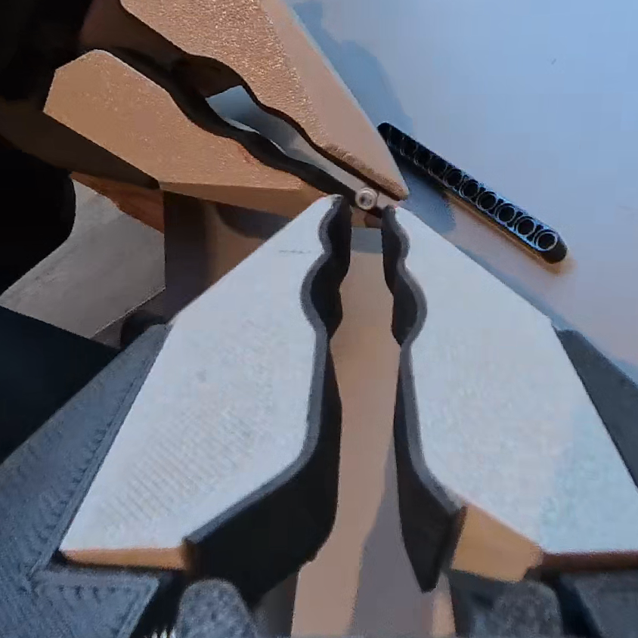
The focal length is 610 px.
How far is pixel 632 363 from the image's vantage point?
0.15 m

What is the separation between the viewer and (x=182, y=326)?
0.321ft

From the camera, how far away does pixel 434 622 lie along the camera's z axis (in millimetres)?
157

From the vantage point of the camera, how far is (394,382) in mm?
187

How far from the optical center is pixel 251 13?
150 mm

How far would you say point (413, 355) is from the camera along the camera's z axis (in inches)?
3.59

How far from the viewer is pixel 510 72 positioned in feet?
0.65

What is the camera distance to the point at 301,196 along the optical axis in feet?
0.53
